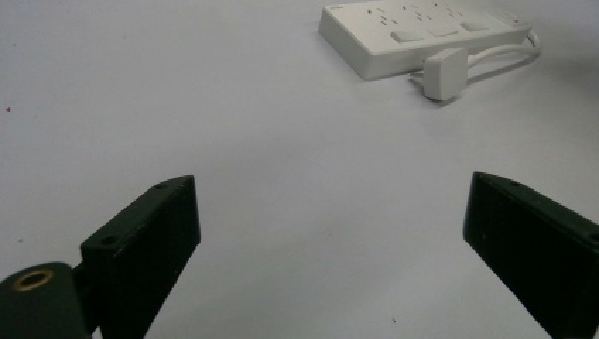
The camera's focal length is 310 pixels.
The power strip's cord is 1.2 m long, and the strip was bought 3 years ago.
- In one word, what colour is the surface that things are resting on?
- White
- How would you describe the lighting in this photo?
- Dim and a bit uneven
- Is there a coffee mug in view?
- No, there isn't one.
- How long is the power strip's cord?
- The power strip's cord is 1.2 m long.
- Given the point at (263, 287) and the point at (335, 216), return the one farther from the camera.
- the point at (335, 216)
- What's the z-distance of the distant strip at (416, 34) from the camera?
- 27.3 centimeters
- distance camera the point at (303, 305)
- 14.3 centimeters
